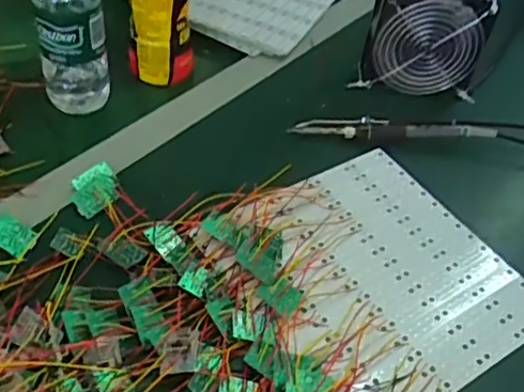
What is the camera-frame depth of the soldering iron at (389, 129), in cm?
67.4
